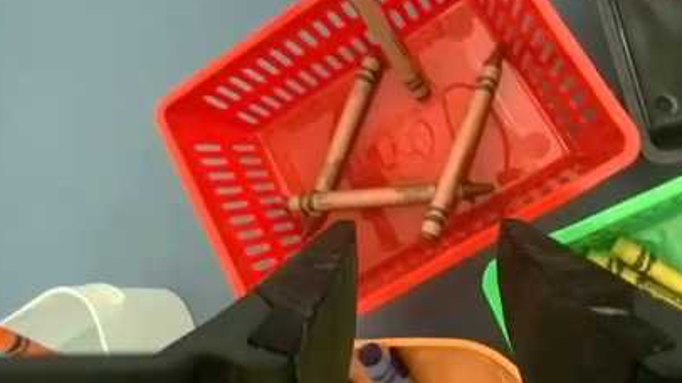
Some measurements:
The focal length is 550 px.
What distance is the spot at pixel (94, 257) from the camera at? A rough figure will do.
Roughly 30 centimetres from the viewpoint.

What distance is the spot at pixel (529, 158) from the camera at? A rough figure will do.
Roughly 23 centimetres from the viewpoint.

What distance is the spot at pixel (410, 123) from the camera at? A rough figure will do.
Roughly 25 centimetres from the viewpoint.

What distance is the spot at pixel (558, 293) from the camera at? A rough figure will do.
Roughly 8 centimetres from the viewpoint.

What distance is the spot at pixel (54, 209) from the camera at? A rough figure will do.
Roughly 31 centimetres from the viewpoint.

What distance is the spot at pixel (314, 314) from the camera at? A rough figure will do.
Roughly 7 centimetres from the viewpoint.

